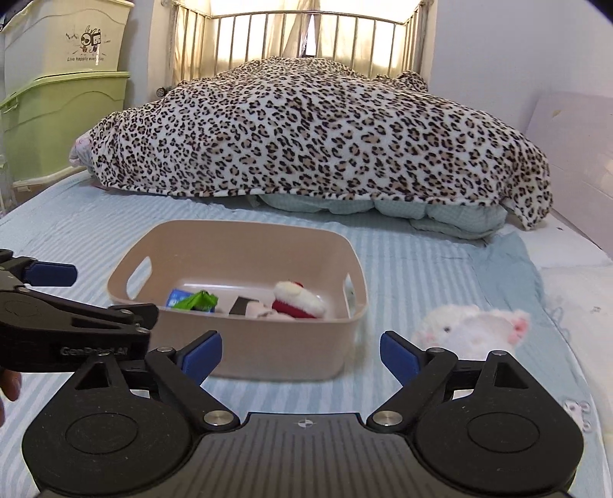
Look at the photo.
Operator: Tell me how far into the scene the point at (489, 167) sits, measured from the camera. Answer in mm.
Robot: 543 millimetres
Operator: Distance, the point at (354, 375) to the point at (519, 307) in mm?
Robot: 387 millimetres
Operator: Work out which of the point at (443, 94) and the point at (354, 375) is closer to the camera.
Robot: The point at (354, 375)
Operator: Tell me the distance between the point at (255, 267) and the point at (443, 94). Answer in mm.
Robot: 1184 millimetres
